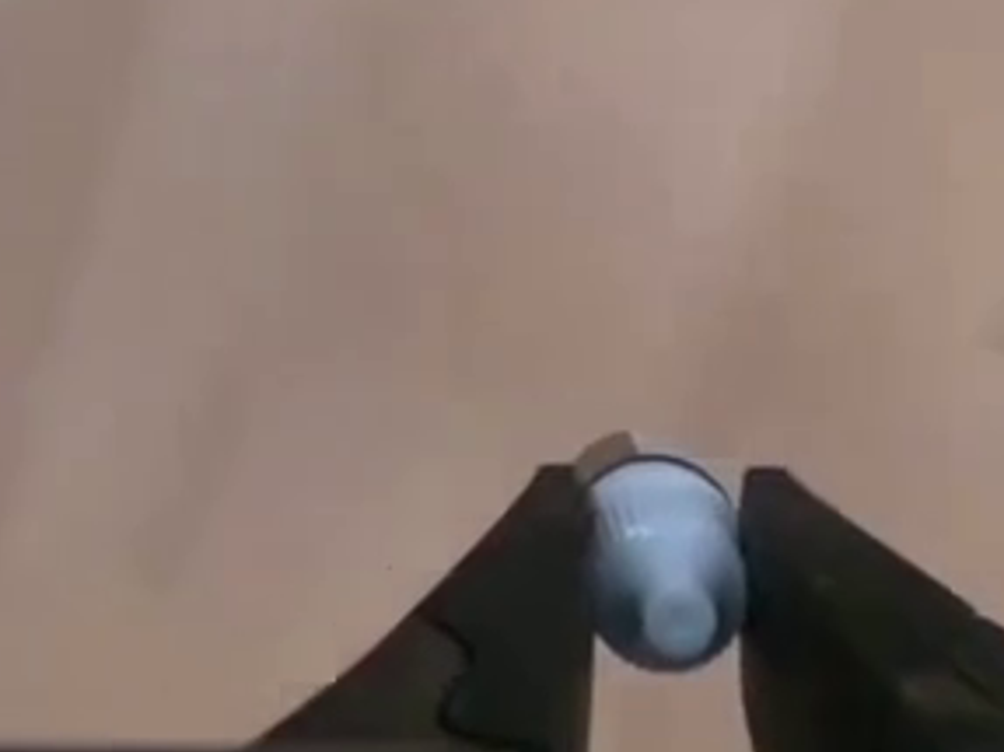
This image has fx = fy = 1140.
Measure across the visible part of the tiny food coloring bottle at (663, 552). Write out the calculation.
True size ≈ 2.0 cm
Edges: (653, 453), (675, 669)
Size in the image = √((675 - 653)² + (669 - 453)²) = 217 px
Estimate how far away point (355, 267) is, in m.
0.169
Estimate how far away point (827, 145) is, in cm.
16.9
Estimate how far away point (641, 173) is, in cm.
16.9
